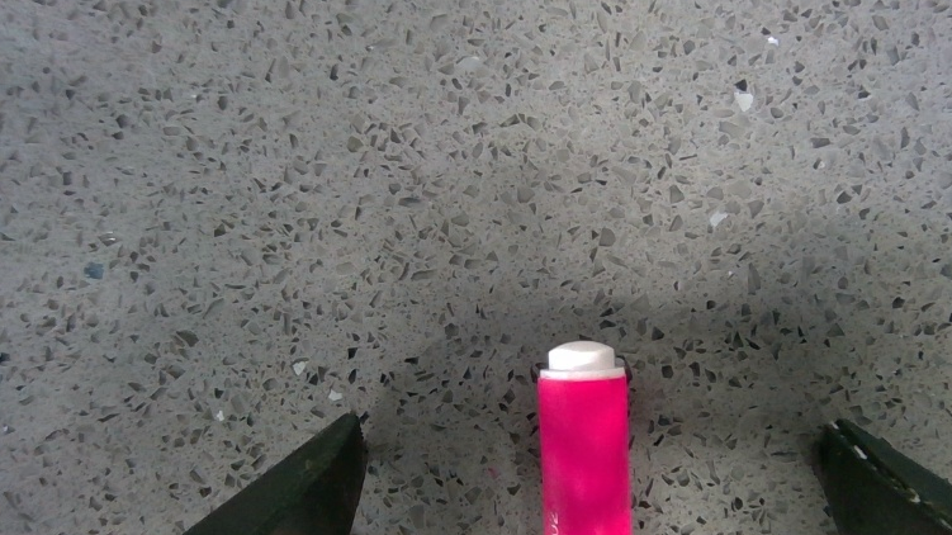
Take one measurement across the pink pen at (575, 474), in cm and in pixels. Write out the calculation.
Actual span ≈ 1.4 cm
Endpoints: (543, 476), (628, 473)
Apparent span = √((628 - 543)² + (476 - 473)²) = 85 px
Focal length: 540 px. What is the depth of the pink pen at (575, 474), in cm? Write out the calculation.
Depth = focal length × actual span / apparent span = 540 × 1.4 / 85 = 8.9 cm
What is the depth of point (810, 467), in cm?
9.7
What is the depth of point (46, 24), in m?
0.114
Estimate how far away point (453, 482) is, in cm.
10.1
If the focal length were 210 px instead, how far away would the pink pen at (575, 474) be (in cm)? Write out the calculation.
Depth = focal length × actual span / apparent span = 210 × 1.4 / 85 = 3.5 cm
